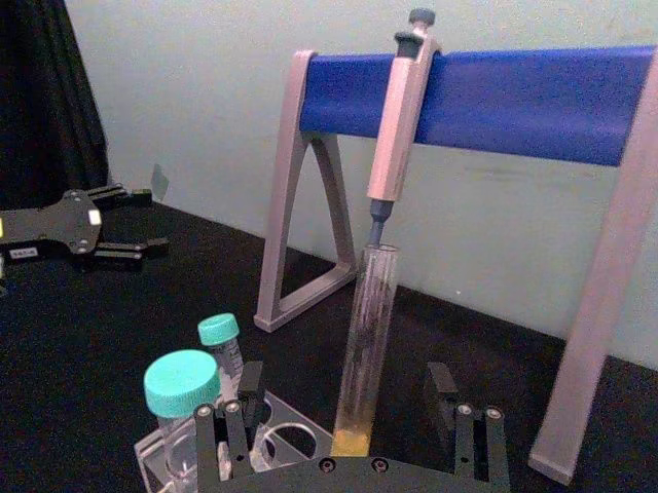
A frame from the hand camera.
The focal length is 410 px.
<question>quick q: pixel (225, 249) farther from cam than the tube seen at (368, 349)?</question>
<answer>Yes</answer>
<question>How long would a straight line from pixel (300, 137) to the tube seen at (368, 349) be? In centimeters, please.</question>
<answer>26.0</answer>
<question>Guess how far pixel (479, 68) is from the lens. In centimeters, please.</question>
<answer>28.0</answer>
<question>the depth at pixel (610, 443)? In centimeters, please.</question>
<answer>29.7</answer>
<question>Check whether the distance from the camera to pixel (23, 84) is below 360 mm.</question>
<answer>No</answer>
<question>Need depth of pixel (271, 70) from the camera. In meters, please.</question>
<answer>0.547</answer>
